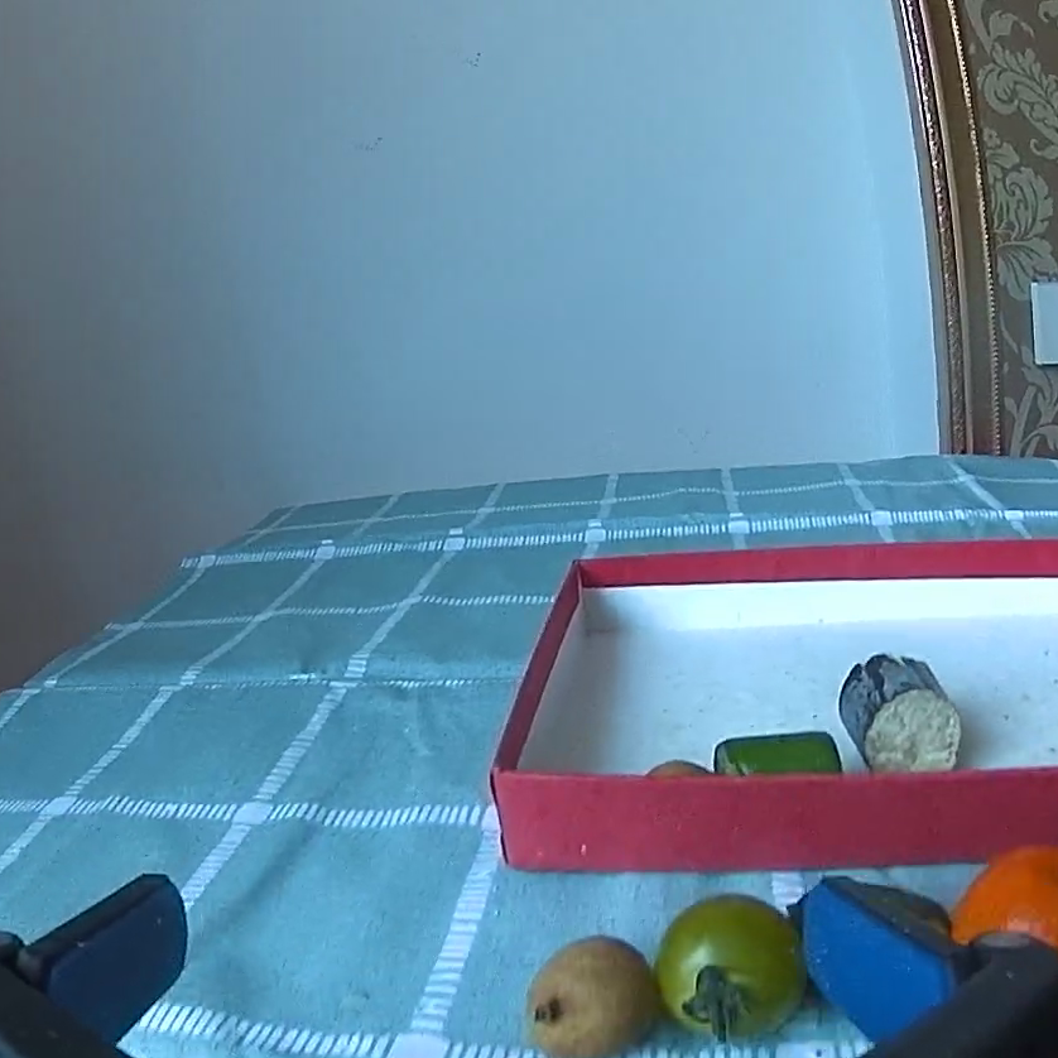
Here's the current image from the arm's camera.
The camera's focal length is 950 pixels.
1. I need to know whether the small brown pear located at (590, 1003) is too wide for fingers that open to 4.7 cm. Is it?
No.
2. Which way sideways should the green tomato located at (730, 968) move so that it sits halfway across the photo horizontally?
left
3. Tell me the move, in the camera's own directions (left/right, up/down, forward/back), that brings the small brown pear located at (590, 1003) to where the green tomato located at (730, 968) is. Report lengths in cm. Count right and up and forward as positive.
3.0, 0.8, -0.3
